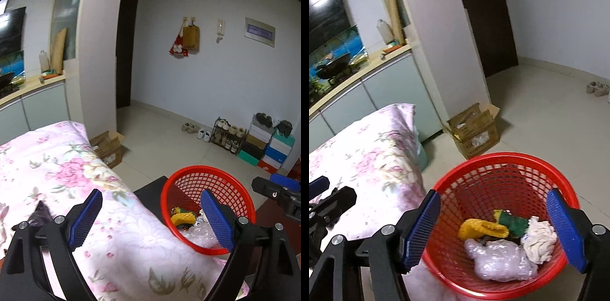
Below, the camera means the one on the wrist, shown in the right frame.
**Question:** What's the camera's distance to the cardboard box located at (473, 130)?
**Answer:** 44.9 inches.

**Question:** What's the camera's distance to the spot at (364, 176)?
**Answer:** 13.0 inches.

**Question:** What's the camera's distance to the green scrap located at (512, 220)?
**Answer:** 13.1 inches.

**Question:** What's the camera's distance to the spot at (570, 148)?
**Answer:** 40.2 inches.

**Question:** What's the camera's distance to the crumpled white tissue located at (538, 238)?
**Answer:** 9.6 inches.

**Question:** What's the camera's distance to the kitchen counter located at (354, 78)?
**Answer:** 40.9 inches.

